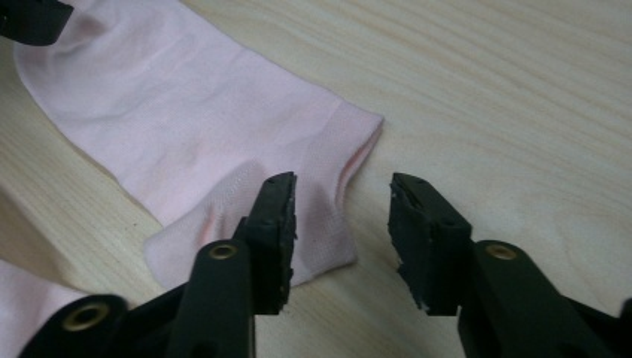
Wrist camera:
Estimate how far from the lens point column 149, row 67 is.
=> 15.2 centimetres
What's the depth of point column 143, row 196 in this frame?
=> 13.2 centimetres
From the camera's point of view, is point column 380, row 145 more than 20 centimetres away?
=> no
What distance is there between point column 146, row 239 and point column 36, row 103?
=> 9.2 centimetres
